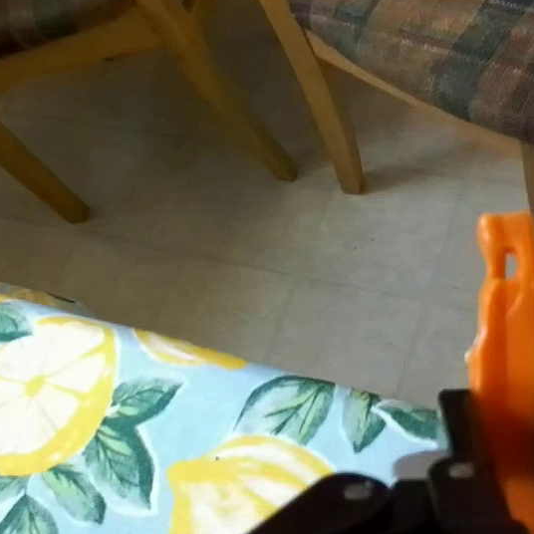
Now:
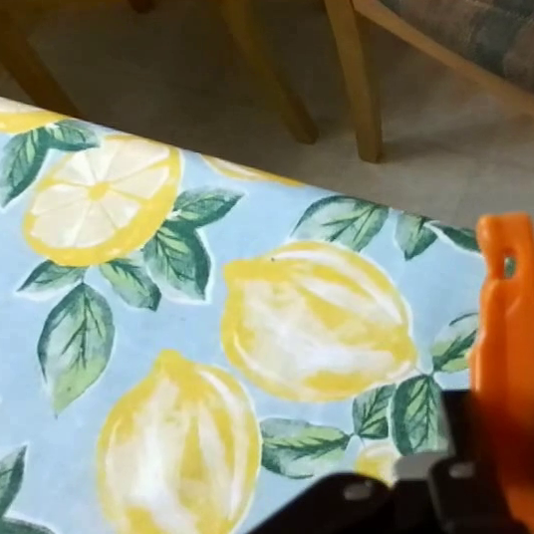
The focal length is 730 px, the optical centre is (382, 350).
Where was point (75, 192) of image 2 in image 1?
[11, 389]
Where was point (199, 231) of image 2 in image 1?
[140, 429]
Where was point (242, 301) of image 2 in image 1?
[189, 509]
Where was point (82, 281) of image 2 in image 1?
[25, 492]
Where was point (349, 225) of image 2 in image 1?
[293, 414]
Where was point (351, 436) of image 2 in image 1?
out of view
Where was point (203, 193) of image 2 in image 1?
[141, 384]
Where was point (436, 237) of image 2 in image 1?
[385, 423]
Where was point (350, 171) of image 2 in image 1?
[333, 204]
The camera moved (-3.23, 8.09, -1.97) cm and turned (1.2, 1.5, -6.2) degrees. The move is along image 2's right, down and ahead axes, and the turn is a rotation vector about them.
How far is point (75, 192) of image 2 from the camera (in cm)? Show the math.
In image 1: (11, 389)
Lens distortion: small
Corrected for the turn = (11, 389) rotated by (-1.2, -1.5, 6.2) degrees = (-17, 363)
Shift in y = 363 - 192 = 171 px
Pixels from centre = 363 - 350 = 13 px
Depth = (focal length * move down - pixels from centre * move ahead) / shift = (730 * 8.09 - 13 * (-1.97)) / 171 = (5905.7 - (-25.61)) / 171 = 5931.31 / 171 = 34.7 cm
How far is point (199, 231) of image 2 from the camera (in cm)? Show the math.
In image 1: (140, 429)
Lens distortion: small
Corrected for the turn = (140, 429) rotated by (-1.2, -1.5, 6.2) degrees = (110, 417)
Shift in y = 417 - 231 = 186 px
Pixels from centre = 417 - 350 = 67 px
Depth = (focal length * move down - pixels from centre * move ahead) / shift = (730 * 8.09 - 67 * (-1.97)) / 186 = (5905.7 - (-131.99)) / 186 = 6037.69 / 186 = 32.5 cm
